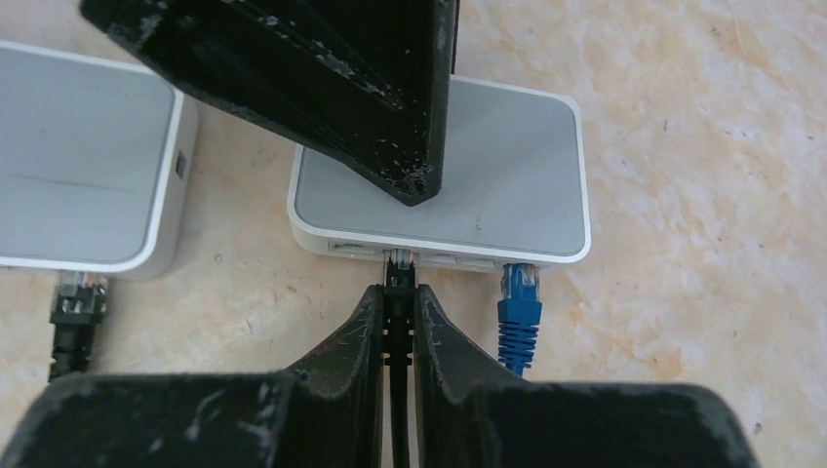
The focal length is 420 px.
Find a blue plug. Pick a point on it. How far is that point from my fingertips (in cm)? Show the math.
Where the fingertips would meet: pixel (402, 295), depth ≈ 14.9 cm
Blue plug: pixel (518, 307), depth ≈ 14.3 cm
Forward = object depth - fingertip depth = 14.3 - 14.9 = -0.6 cm
Right of the fingertips ≈ 3.9 cm
Down from the fingertips ≈ 0.3 cm
Straight-line distance = √(forward² + right² + down²) = √((-0.6)² + 3.9² + 0.3²) = 4.0 cm
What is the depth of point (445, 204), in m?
0.140
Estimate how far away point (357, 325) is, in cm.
10.6
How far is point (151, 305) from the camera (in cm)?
14.4
